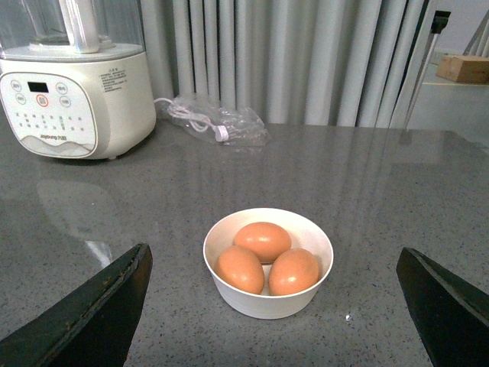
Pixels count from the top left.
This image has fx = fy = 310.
> Could you tell me whether the egg at [294, 271] would fit into a gap 70 millimeters wide? Reply YES or NO.
YES
> What's the white bowl's width? I need it in mm.
115 millimeters
> Depth check: which is nearer the camera, the white bowl or the egg at [294, 271]?
the egg
